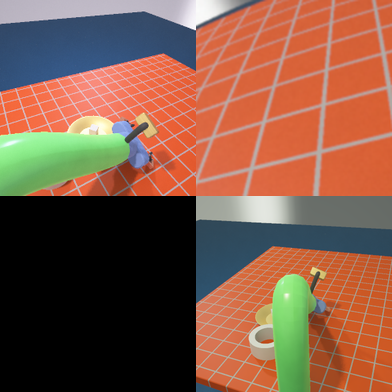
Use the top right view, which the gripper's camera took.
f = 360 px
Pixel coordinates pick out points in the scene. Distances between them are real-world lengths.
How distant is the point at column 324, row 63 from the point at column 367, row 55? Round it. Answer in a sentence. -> Measured point to point, the point at column 367, row 55 and the point at column 324, row 63 are 2 inches apart.
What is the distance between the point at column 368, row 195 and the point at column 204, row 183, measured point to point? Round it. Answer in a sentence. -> The distance of the point at column 368, row 195 from the point at column 204, row 183 is about 6 inches.
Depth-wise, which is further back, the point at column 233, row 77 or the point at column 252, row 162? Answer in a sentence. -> Between the point at column 252, row 162 and the point at column 233, row 77, the one that lies farther from the camera is the point at column 233, row 77.
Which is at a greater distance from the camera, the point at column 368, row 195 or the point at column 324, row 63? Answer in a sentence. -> Of the point at column 368, row 195 and the point at column 324, row 63, the camera is farther from the point at column 324, row 63.
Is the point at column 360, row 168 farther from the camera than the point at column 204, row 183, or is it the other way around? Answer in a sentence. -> In terms of distance to the camera, between the point at column 360, row 168 and the point at column 204, row 183 the larger belongs to the point at column 204, row 183.
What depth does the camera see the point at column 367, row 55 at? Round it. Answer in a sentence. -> The depth at the point at column 367, row 55 is 14 inches.
